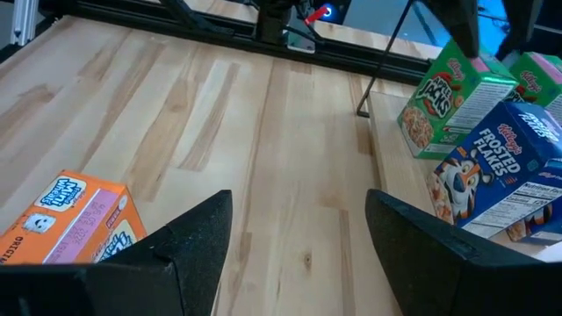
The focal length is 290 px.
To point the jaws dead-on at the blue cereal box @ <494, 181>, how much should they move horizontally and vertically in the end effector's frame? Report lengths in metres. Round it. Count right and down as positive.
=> 0.17, 0.05
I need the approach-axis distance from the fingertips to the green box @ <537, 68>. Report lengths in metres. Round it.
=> 0.22
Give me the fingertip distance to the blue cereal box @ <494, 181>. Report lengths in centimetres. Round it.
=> 21
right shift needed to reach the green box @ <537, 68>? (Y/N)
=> Y
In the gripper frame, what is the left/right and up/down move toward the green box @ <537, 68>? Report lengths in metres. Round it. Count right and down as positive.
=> 0.26, -0.04
